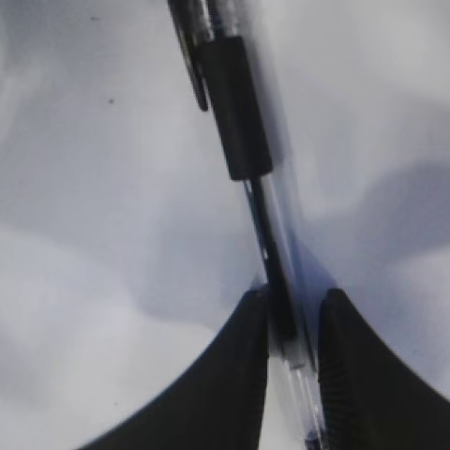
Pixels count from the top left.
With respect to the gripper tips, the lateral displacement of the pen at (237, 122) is 0.011 meters to the left.
